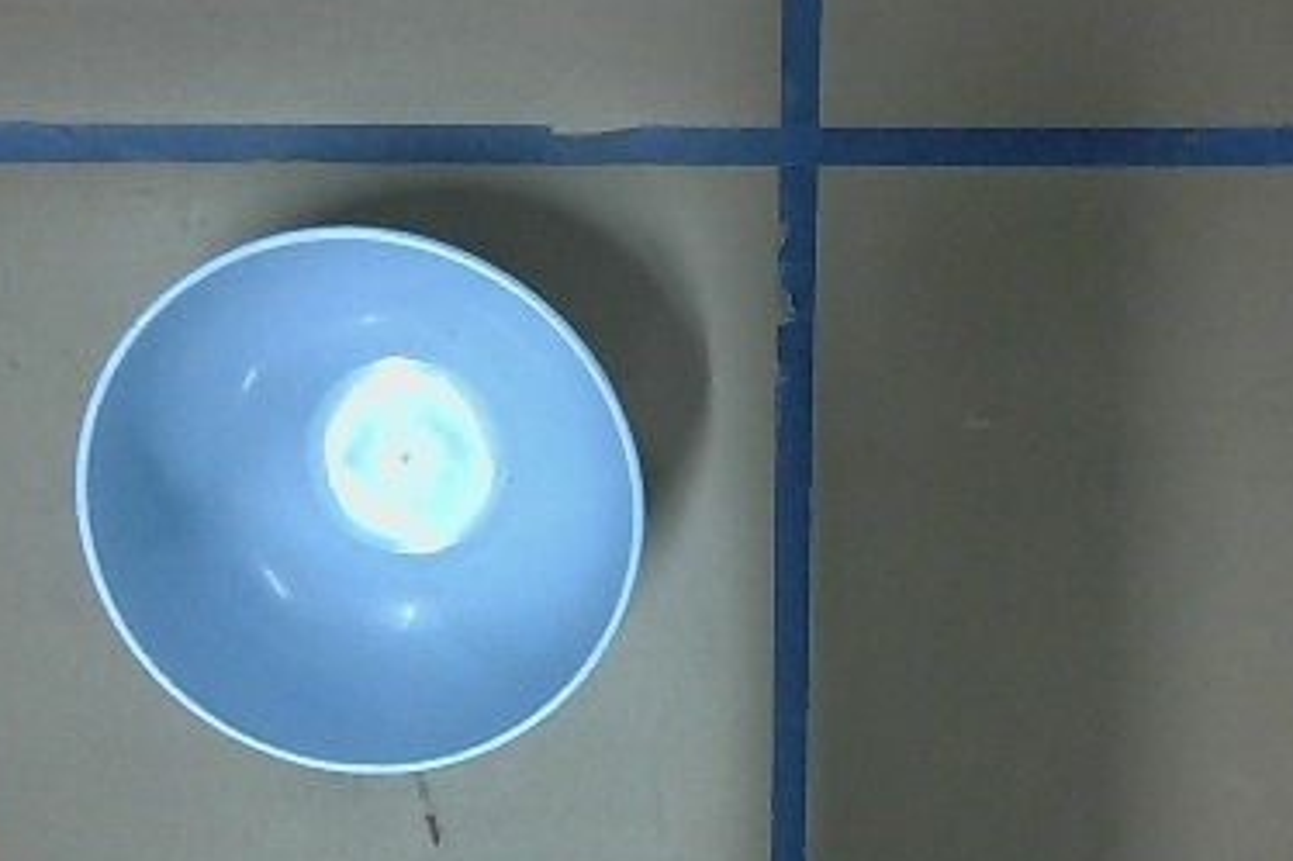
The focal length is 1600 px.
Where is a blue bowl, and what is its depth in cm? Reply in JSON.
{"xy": [368, 513], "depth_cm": 43.6}
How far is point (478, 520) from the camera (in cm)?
43.3
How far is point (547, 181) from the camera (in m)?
0.421
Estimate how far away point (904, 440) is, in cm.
43.7
